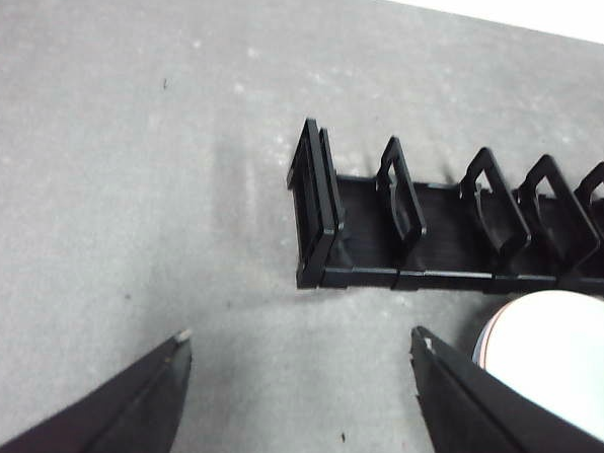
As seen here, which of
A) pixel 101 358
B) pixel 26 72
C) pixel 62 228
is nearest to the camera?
pixel 101 358

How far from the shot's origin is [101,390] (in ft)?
0.30

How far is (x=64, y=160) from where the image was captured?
0.40 m

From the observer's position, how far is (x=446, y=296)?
0.40 m

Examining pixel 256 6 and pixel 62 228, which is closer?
pixel 62 228

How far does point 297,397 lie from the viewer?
0.32 meters

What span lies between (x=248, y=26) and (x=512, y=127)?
0.36 meters

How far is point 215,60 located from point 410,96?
241mm

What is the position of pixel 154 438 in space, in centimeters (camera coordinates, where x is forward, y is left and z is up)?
(9.9, 3.2, -4.5)

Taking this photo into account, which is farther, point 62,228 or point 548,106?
point 548,106

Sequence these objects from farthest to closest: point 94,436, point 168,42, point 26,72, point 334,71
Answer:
point 334,71 → point 168,42 → point 26,72 → point 94,436

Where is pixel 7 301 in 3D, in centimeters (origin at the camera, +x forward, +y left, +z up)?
(31.4, 20.0, -5.1)

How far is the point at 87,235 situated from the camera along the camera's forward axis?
35.8 cm

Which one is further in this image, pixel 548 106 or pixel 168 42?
pixel 548 106

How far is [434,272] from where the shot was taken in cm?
38.5

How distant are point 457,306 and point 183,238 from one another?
23.9 centimetres

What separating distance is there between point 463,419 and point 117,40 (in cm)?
53.9

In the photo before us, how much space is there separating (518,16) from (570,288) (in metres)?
0.53

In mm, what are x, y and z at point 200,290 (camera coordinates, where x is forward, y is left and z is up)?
(351, 78, -49)

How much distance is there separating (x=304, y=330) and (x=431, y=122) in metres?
0.33

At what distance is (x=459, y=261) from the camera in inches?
16.48

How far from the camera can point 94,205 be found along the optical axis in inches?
14.80

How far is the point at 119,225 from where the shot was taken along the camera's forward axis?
370mm
